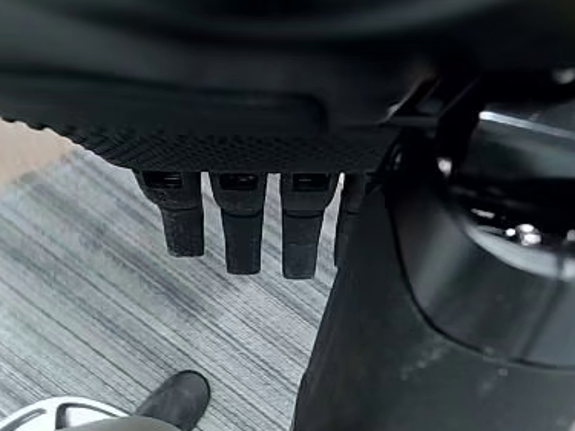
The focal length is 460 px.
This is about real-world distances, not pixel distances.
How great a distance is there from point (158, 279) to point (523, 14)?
1.832 ft

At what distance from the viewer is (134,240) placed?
0.575m

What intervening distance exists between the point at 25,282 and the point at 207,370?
23.8cm

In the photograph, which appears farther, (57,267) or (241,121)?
(57,267)

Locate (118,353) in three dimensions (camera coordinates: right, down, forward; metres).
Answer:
(-0.198, 0.162, 0.532)

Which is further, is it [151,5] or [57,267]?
[57,267]

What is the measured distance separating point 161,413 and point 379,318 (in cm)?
46.5

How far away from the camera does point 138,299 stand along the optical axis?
1.817 feet

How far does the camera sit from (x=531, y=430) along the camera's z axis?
5.8 centimetres

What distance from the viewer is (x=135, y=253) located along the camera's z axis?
22.43 inches

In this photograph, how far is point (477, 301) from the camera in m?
0.052

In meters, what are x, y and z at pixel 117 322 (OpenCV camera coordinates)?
(-0.203, 0.128, 0.542)

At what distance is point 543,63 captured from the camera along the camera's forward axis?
1.98 inches

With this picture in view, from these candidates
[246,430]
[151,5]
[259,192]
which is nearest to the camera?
[151,5]

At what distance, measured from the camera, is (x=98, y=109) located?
0.062 meters

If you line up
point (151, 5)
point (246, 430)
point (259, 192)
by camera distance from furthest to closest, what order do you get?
point (246, 430) > point (259, 192) > point (151, 5)

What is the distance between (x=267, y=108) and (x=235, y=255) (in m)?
0.131

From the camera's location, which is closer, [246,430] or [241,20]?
[241,20]

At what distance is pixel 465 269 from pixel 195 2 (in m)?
0.040

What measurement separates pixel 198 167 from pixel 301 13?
0.054 meters

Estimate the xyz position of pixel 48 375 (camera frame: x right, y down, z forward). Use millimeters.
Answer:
(-272, 181, 513)

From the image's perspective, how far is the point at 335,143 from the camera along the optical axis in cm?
7.9

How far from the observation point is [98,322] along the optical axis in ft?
1.767
